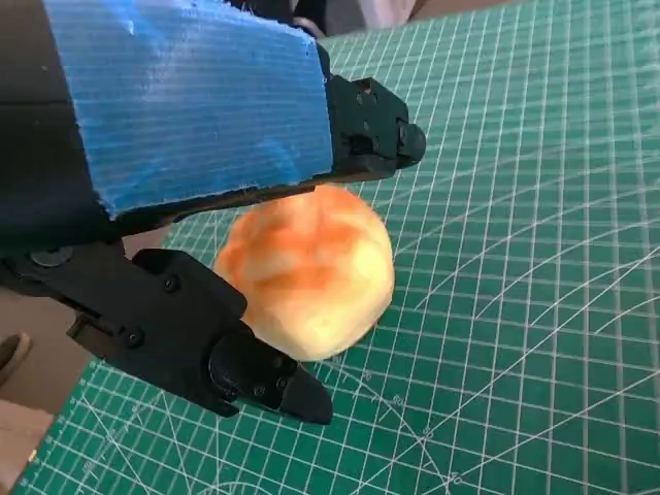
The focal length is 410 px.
Need the farther of the spot at pixel 177,420 and the spot at pixel 616,338 from the camera.
spot at pixel 177,420

From the camera, how far is the spot at pixel 622,203 (centimeters)?
16.4

The spot at pixel 474,138 or the spot at pixel 192,194: which one is farther away from the camera?
spot at pixel 474,138

ok so the spot at pixel 84,415 and the spot at pixel 525,352, which one is further away from the camera in this shot
spot at pixel 84,415

